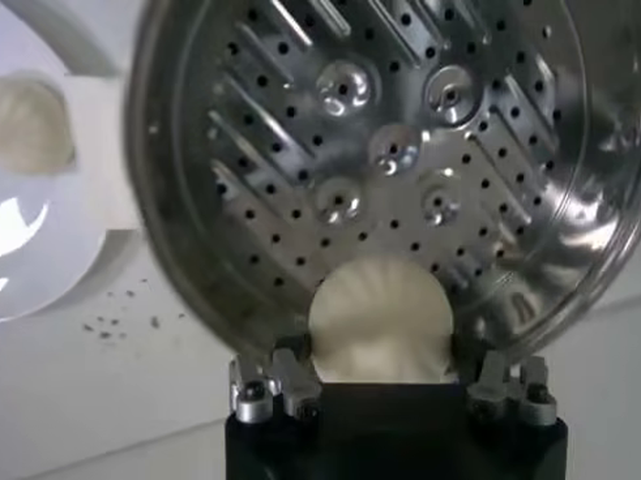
farther from camera: pixel (354,320) than pixel (21,240)? -> nope
What's the depth to pixel (499,55), in centimetres? -> 27.5
Determine whether pixel (260,311) is located at a distance greater than 49 cm from the camera. -> nope
